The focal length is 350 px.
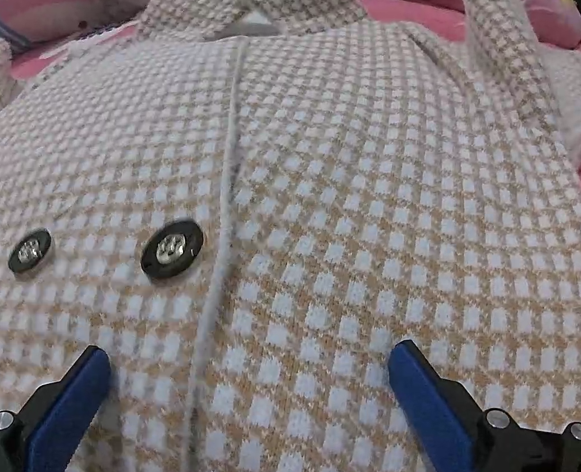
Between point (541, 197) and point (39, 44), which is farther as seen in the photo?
point (39, 44)

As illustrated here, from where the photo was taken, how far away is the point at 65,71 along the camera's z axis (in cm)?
27.6

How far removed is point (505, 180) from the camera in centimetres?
15.2

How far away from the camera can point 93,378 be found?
0.283ft

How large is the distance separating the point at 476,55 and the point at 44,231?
32.4 centimetres

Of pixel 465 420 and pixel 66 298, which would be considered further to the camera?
pixel 66 298

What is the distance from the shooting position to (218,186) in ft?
0.474

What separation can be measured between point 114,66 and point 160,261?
0.797 feet

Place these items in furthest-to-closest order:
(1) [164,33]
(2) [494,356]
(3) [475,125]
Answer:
(1) [164,33], (3) [475,125], (2) [494,356]

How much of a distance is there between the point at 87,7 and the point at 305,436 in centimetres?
73.9

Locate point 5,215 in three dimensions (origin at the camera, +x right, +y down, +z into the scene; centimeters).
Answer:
(-16.2, -1.4, 14.9)

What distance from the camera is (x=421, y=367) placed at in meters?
0.089

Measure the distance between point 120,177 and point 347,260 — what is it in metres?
0.115

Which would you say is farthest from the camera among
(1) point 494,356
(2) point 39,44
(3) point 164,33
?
(2) point 39,44

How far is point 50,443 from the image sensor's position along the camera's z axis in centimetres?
5.8

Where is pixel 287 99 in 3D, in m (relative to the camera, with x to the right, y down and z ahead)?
(0.000, -0.081, 0.195)

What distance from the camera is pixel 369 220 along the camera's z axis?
0.145 m

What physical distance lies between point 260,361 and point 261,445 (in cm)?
2.8

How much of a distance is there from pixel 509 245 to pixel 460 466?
9.7cm

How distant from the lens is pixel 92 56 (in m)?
0.294

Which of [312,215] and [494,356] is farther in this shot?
[312,215]

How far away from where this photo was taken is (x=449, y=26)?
0.360 metres

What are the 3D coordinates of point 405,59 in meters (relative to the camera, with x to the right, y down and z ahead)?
(0.092, -0.137, 0.235)
